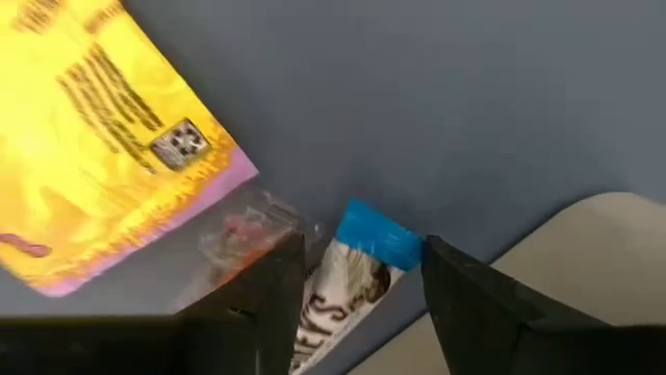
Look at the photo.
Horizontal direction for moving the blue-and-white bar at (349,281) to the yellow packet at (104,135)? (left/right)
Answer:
left
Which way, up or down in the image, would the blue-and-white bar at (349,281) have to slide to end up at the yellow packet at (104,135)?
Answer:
up
